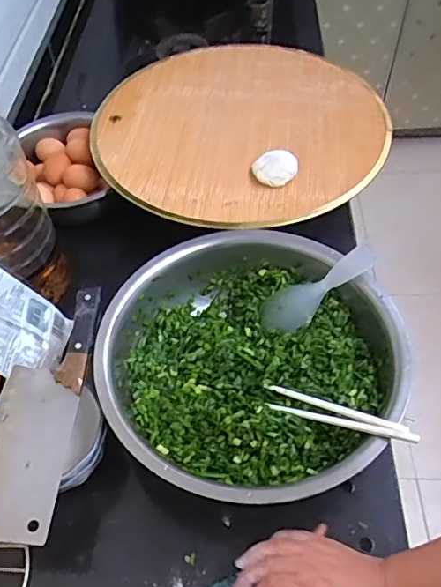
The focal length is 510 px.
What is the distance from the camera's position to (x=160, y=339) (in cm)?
65.1

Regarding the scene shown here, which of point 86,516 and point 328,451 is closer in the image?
point 328,451

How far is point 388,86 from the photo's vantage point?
1887mm

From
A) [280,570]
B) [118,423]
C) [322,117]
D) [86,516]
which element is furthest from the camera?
[322,117]

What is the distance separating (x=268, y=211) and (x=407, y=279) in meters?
1.16

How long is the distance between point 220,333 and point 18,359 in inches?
9.86

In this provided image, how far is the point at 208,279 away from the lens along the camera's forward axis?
0.70m

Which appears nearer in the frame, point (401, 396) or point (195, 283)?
point (401, 396)

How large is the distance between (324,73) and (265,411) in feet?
2.04

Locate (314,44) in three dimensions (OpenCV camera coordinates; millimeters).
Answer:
(255, -677, 1424)

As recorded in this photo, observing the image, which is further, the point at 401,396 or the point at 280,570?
the point at 401,396

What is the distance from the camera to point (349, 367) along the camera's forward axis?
1.901ft

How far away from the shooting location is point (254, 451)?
1.737 ft

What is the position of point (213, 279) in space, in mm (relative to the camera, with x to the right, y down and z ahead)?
(-9, -18, 704)

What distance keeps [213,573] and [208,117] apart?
0.64 meters

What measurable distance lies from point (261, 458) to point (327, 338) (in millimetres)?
170

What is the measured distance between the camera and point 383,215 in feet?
5.81

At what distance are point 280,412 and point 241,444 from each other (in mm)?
54

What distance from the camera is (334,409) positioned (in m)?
0.53

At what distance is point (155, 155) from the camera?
0.77 m

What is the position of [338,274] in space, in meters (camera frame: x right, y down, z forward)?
(0.144, -0.023, 0.627)

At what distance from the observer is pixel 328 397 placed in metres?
0.55

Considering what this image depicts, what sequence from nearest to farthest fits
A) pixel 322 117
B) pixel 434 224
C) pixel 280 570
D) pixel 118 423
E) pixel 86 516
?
pixel 280 570 < pixel 118 423 < pixel 86 516 < pixel 322 117 < pixel 434 224
